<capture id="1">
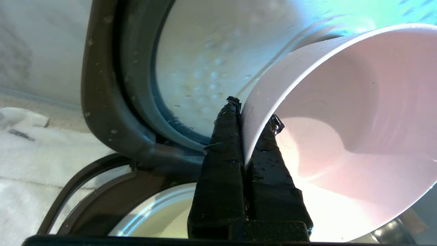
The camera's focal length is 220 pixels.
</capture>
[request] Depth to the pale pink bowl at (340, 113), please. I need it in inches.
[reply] Roughly 6.6 in
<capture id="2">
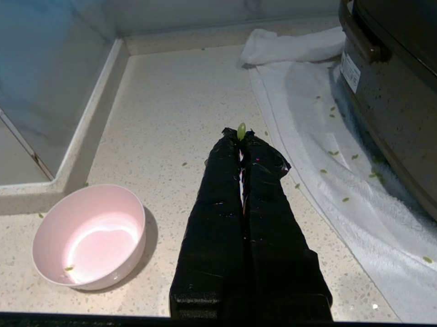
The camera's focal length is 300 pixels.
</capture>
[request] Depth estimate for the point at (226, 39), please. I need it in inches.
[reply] Roughly 24.1 in
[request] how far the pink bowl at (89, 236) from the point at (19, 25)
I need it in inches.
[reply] Roughly 9.8 in
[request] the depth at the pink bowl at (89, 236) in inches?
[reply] Roughly 13.6 in
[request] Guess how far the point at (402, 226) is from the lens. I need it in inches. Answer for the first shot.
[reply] Roughly 23.9 in
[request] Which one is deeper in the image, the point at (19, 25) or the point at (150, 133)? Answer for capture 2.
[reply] The point at (150, 133)
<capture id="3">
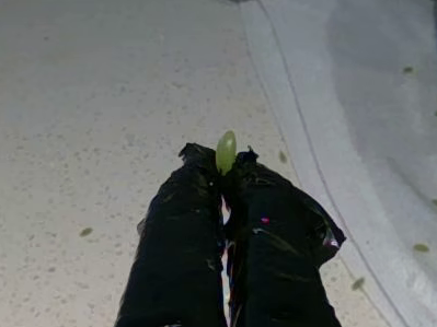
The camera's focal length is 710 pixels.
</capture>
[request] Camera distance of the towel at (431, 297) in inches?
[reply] Roughly 14.4 in
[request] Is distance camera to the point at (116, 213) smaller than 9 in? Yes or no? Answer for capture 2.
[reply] No
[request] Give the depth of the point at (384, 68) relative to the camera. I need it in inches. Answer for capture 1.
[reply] Roughly 5.5 in
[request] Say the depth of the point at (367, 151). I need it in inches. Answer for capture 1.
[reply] Roughly 6.6 in
